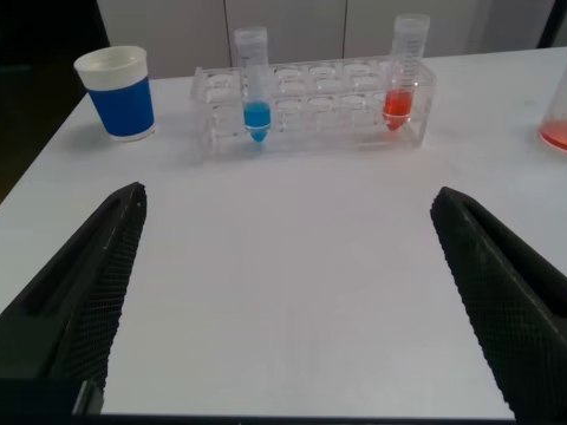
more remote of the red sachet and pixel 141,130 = Red sachet not found
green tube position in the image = Not in view
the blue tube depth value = 0.382 m
